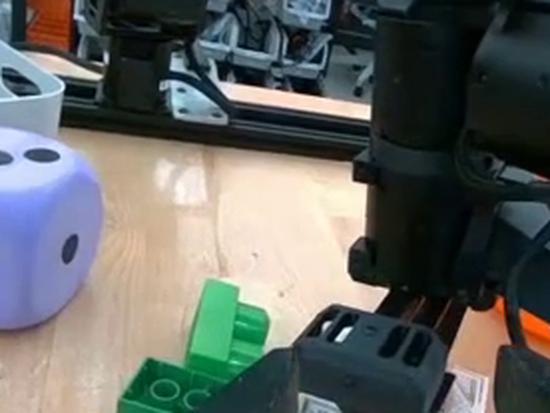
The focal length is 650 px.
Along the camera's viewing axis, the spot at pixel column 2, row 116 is 39.1 cm out.
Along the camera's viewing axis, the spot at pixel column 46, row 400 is 30.3 cm out.
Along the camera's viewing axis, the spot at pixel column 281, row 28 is 217.1 cm out.
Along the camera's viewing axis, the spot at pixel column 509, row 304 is 26.1 cm out.
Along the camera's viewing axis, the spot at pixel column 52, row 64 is 65.4 cm out.
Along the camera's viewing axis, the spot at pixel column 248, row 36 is 220.4 cm out.
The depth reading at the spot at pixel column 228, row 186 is 53.5 cm.
